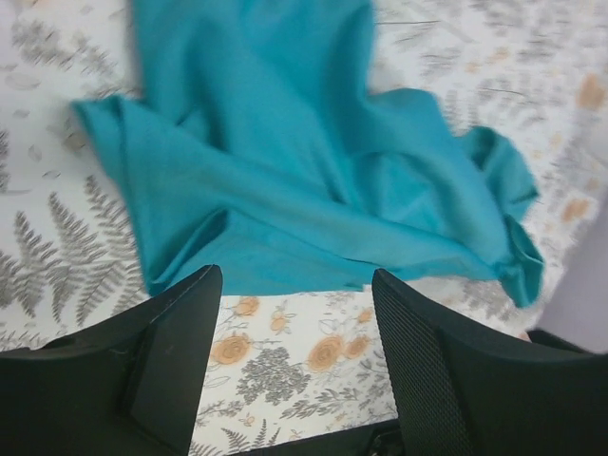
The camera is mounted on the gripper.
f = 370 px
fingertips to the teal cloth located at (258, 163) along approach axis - 8 cm
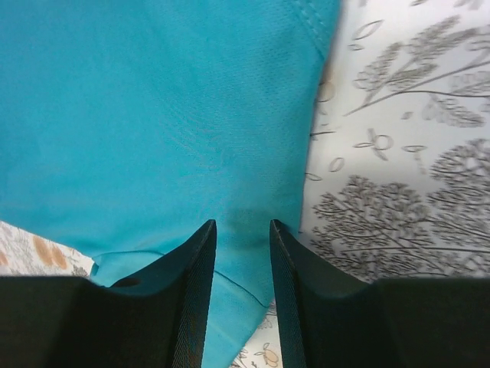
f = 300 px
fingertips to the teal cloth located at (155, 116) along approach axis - 6 cm
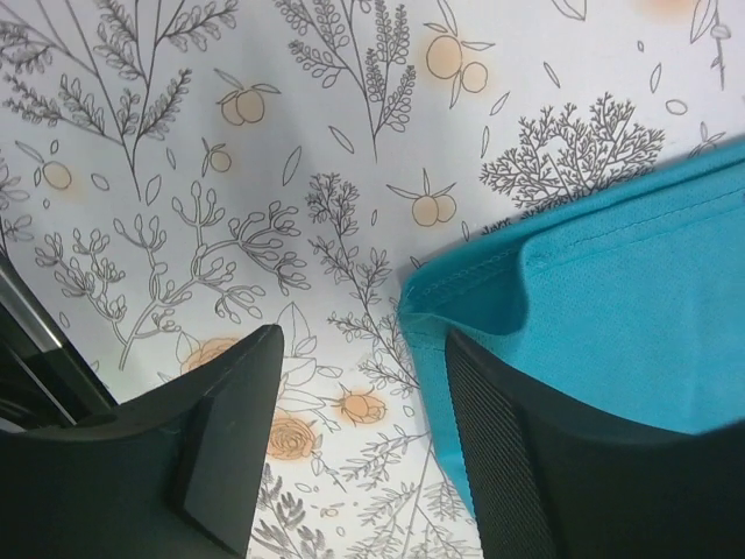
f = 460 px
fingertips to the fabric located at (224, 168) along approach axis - 4 cm
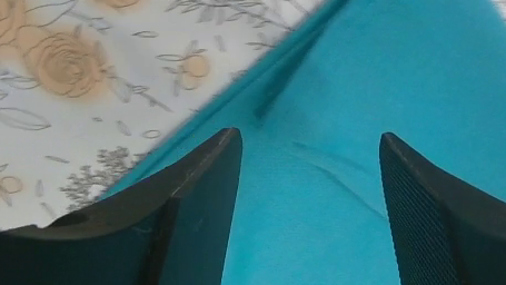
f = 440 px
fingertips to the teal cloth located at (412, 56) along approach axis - 6 cm
